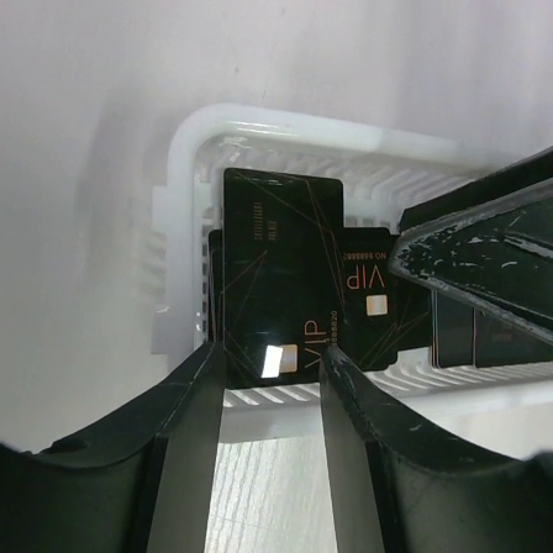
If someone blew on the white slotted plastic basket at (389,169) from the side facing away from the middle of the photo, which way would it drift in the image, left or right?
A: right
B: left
B
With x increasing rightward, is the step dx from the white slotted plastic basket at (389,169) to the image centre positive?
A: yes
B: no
B
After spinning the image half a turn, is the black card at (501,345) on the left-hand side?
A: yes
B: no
A
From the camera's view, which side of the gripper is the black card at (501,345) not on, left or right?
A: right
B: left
B
